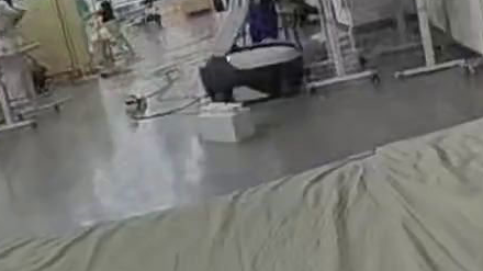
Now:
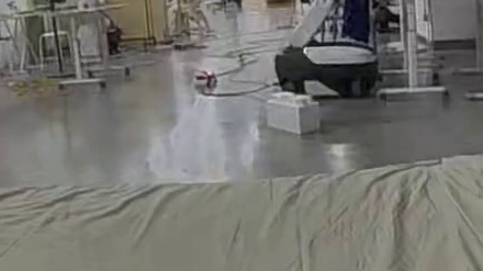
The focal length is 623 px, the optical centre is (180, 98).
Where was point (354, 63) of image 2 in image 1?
[277, 62]
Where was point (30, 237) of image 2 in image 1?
out of view
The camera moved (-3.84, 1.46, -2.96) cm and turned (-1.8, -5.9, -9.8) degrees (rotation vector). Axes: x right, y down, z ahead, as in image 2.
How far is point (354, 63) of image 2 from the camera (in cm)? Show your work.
In image 1: (277, 62)
Lens distortion: small
Corrected for the turn = (277, 62) rotated by (1.8, 5.9, 9.8) degrees = (351, 64)
Disparity in x = 351 - 354 = -3 px, too small to triangulate
Estimated depth ≈ 410.3 cm
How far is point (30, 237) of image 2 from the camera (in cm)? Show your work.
In image 1: out of view, so can't triangulate
Estimated depth ≈ 102.6 cm
